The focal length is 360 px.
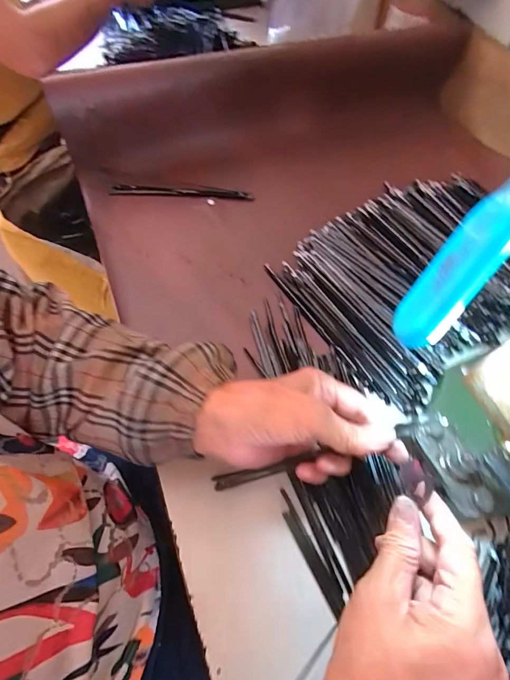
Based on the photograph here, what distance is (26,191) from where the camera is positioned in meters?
0.53

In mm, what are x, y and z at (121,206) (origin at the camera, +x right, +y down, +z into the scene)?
(-172, -172, 469)

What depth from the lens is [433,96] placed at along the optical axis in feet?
1.89

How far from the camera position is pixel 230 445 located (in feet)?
0.80

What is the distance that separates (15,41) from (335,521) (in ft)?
2.61

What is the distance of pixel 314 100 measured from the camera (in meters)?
0.52

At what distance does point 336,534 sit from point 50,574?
0.696 ft

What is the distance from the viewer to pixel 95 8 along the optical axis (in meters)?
0.68

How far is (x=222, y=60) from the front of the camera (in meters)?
0.44

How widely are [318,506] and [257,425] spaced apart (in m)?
0.12

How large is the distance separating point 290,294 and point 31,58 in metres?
0.59

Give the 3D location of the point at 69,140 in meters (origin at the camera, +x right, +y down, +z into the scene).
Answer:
(-0.237, -0.255, 0.464)

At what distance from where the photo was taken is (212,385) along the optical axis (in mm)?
253

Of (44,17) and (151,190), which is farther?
(44,17)

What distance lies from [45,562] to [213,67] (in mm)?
527

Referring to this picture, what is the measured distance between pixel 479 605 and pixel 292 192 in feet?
1.93

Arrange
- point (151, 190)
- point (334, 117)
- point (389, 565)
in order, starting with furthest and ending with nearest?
1. point (334, 117)
2. point (151, 190)
3. point (389, 565)

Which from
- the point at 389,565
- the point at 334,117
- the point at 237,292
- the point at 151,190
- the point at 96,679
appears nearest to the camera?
the point at 389,565

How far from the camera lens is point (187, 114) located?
48.2cm

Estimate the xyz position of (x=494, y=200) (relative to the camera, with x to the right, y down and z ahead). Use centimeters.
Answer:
(10.2, -5.9, 15.4)

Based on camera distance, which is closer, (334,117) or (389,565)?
(389,565)

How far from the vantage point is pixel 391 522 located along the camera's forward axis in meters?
0.23
